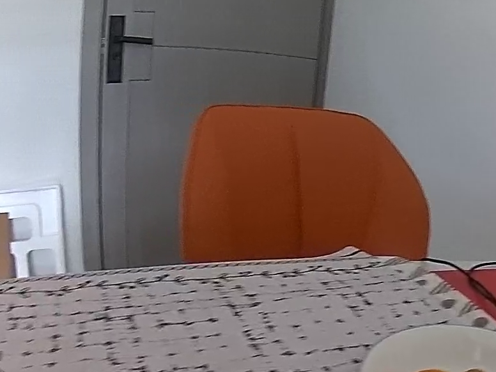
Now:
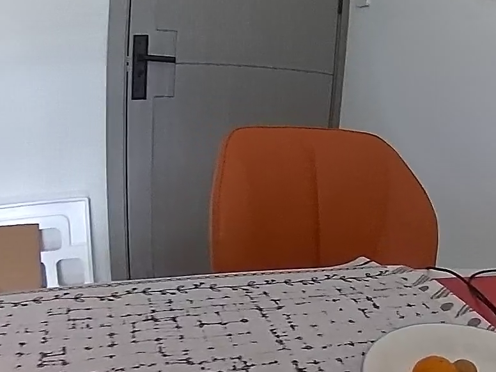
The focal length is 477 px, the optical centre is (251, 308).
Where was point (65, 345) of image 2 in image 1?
[1, 349]
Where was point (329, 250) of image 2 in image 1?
[312, 238]
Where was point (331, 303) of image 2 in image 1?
[316, 299]
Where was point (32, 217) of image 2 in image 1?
[2, 205]
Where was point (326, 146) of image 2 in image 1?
[308, 126]
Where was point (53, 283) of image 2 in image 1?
[24, 275]
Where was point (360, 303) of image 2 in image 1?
[350, 299]
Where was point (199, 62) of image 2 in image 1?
[178, 44]
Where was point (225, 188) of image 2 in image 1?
[198, 170]
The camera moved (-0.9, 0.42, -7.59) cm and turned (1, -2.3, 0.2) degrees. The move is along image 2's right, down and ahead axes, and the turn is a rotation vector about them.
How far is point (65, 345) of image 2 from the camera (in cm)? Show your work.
Match in image 1: (1, 349)
Lens distortion: too large to triangulate
Estimated depth ≈ 41.6 cm
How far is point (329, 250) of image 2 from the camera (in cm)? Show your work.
Match in image 1: (312, 238)
Lens distortion: small
With the camera's turn undone = (312, 238) rotated by (-1, 2.3, -0.2) degrees = (331, 246)
Parallax in y = 246 − 250 = -4 px, too small to triangulate
Estimated depth ≈ 89.9 cm
